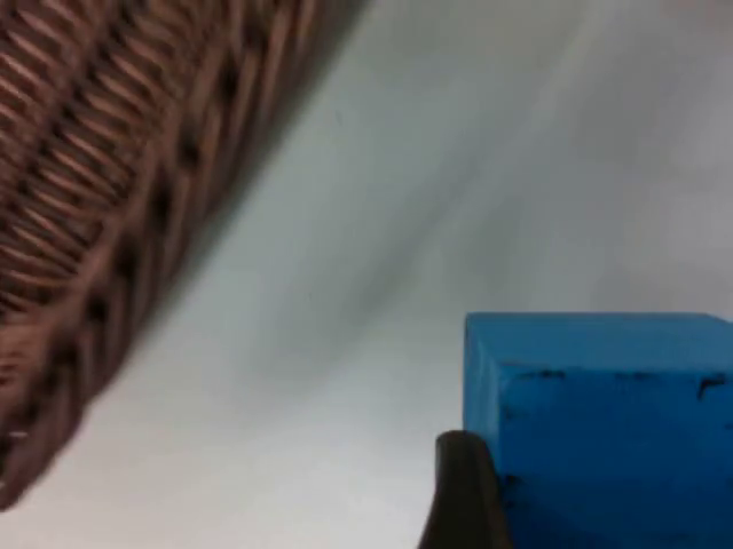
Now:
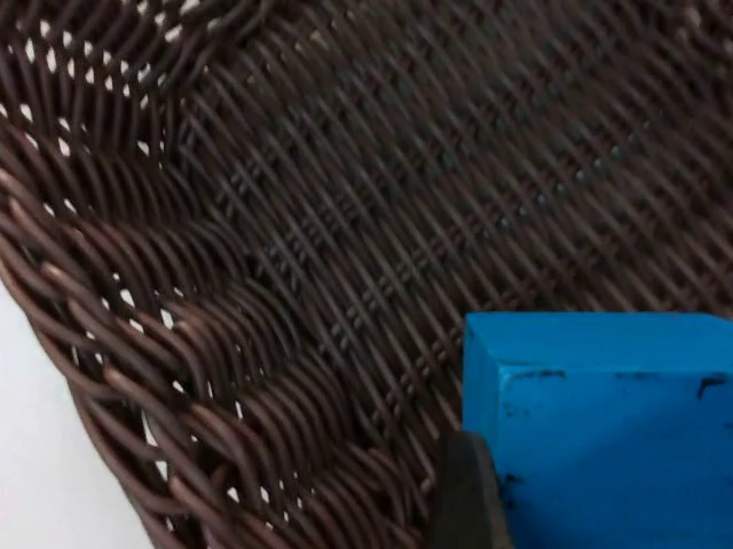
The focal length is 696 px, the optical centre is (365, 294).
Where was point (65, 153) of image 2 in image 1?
out of view
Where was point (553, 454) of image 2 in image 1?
moved
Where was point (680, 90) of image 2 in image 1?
out of view
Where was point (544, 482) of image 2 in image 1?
moved
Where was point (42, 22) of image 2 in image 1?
out of view
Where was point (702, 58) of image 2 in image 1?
out of view
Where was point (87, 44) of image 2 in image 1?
out of view
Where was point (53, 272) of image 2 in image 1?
out of view
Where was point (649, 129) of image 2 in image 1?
out of view
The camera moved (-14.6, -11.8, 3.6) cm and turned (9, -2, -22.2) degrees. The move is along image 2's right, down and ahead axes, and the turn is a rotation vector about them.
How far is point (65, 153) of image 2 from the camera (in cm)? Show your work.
Same point in image 1: out of view, so can't triangulate
Depth ≈ 15.2 cm
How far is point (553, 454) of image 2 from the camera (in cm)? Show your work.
Same point in image 1: it moved, so can't triangulate
Depth ≈ 10.1 cm
